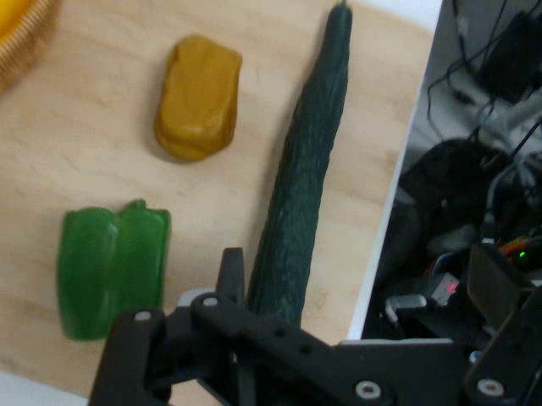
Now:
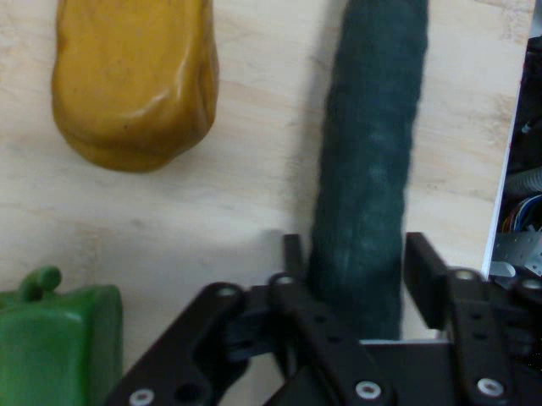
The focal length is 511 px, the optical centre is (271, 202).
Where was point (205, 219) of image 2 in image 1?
[221, 195]
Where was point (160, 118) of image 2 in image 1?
[209, 133]
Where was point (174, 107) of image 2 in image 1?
[216, 128]
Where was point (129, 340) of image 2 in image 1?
[171, 255]
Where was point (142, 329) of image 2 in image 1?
[180, 250]
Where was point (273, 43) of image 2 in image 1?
[268, 106]
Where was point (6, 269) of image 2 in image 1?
[108, 207]
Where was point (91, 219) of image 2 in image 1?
[158, 187]
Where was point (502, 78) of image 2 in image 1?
[392, 140]
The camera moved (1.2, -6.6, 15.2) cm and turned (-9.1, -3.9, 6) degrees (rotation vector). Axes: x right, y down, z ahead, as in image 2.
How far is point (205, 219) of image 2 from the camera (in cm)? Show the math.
In image 1: (221, 195)
Lens distortion: small
Corrected for the turn = (221, 195) rotated by (9.1, 3.9, -6) degrees = (251, 117)
Parallax in y = 117 − 219 = -102 px
Pixels from centre = 117 − 202 = -85 px
Depth = (focal length × move down − pixels from centre × move ahead) ÷ parallax = (511 × (-6.6) − (-85) × 15.2) ÷ (-102) = (-3372.6 − (-1292)) ÷ (-102) = -2080.6 ÷ (-102) = 20.4 cm
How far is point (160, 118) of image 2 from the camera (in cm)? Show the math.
In image 1: (209, 133)
Lens distortion: small
Corrected for the turn = (209, 133) rotated by (9.1, 3.9, -6) degrees = (231, 54)
Parallax in x = 231 − 160 = 71 px
Pixels from centre = 231 − 271 = -40 px
Depth = (focal length × move right − pixels from centre × move ahead) ÷ parallax = (511 × 1.2 − (-40) × 15.2) ÷ 71 = (613.2 − (-608)) ÷ 71 = 1221.2 ÷ 71 = 17.2 cm
